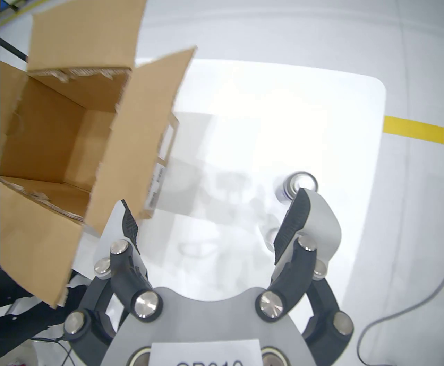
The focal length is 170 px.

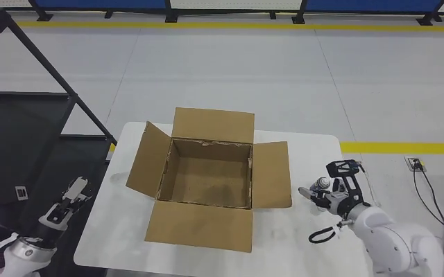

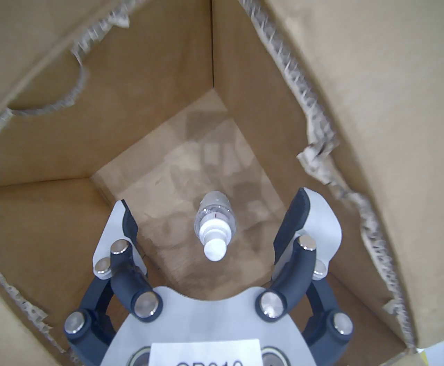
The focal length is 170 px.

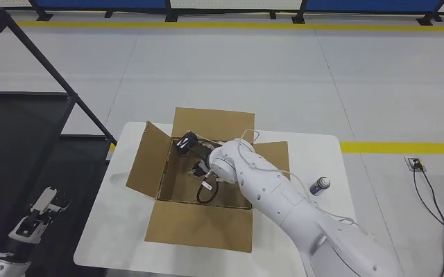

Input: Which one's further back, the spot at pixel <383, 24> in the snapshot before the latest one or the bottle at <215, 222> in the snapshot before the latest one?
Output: the bottle at <215, 222> in the snapshot before the latest one
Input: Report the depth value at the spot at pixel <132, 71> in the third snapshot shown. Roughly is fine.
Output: 120mm
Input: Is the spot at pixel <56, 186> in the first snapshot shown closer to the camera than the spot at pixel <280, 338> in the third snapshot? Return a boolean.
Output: false
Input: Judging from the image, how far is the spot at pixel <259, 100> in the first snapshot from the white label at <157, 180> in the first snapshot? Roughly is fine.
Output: 278mm
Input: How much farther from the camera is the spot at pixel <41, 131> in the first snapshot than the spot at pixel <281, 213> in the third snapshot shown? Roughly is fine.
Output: 99mm
